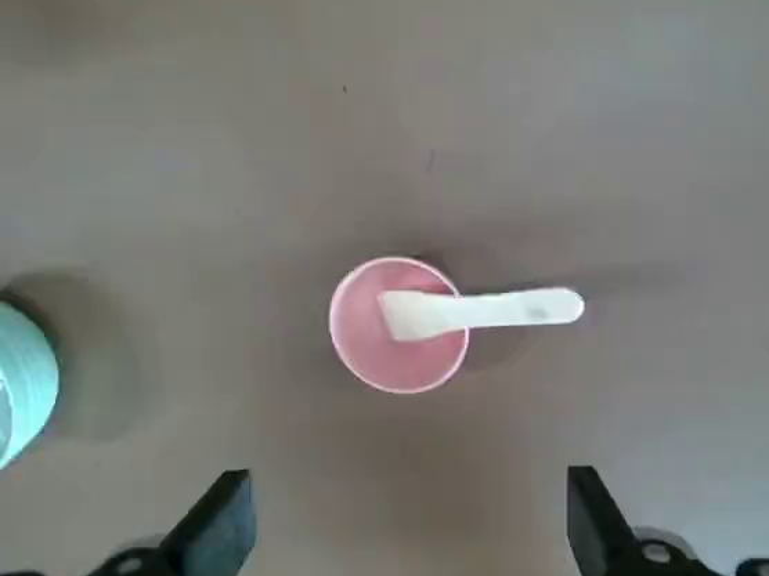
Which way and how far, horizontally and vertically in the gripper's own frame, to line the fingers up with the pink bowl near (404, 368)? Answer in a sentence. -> Shift 0.028 metres left and 0.058 metres down.
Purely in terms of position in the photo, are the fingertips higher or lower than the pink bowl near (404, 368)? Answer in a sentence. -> In the photo, the fingertips appear lower than the pink bowl near (404, 368).
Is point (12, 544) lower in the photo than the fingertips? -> Yes.
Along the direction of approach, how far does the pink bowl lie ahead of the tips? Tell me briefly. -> Around 0.319 metres to go.
